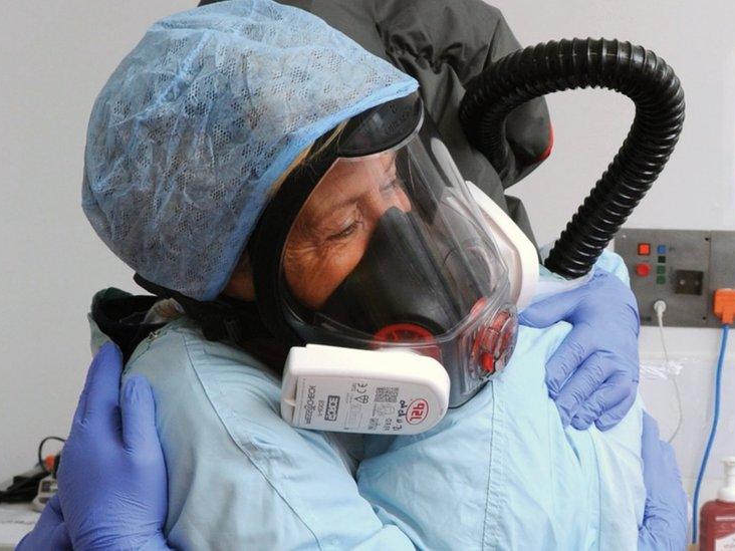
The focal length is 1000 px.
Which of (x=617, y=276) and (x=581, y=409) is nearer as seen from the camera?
(x=581, y=409)

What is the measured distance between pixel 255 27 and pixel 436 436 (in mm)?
402

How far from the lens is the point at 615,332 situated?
1212 millimetres

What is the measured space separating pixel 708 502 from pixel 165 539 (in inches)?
53.8

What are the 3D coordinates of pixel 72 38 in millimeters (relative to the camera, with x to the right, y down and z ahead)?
(-609, -490, 2086)

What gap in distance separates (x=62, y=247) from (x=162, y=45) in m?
1.32

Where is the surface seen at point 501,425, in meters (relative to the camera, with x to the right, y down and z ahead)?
(0.12, 0.14, 0.90)

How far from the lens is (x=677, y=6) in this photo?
6.43 feet

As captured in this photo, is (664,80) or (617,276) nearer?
(664,80)

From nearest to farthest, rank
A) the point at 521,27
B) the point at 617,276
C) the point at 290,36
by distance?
the point at 290,36
the point at 617,276
the point at 521,27

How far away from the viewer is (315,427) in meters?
0.87

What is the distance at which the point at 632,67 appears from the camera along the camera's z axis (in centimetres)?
99

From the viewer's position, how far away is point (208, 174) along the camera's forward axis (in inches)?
33.3

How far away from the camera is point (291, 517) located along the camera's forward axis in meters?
0.83

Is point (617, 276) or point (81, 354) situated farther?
point (81, 354)

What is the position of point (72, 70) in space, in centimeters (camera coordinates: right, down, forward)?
(-61, -42, 209)

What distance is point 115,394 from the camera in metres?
1.00

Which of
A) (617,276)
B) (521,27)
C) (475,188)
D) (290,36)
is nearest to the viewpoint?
(290,36)

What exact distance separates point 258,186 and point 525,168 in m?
0.50

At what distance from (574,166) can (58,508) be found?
1265 millimetres

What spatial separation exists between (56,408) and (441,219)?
1450mm

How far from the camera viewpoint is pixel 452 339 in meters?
0.90

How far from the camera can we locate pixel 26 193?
2.12 meters
